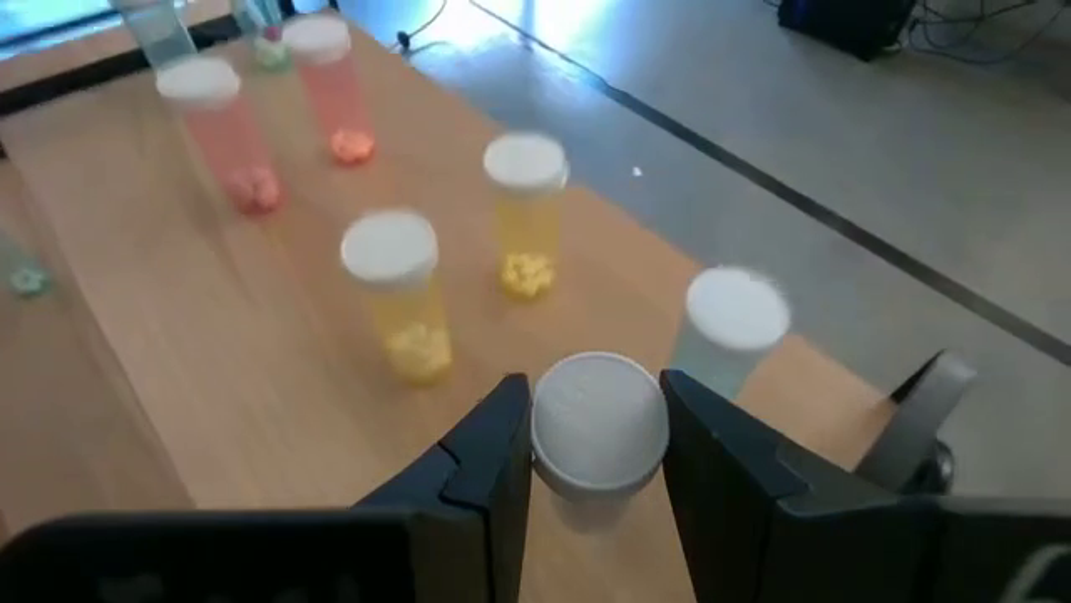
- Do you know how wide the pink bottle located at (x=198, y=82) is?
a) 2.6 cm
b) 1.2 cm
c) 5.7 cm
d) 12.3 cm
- a)
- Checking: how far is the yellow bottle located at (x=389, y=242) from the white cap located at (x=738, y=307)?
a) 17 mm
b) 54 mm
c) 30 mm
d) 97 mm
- d)
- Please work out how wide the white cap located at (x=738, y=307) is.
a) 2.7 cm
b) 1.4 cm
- a)
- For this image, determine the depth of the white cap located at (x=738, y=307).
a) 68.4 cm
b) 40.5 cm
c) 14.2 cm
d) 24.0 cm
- c)
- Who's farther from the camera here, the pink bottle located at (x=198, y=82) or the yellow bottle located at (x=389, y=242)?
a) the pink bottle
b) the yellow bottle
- a)
